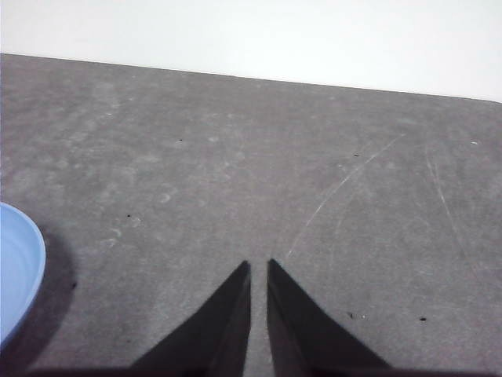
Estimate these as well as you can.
the blue plate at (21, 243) horizontal offset from tool tip: left by 17 cm
the blue plate axial distance ahead of gripper: 12 cm
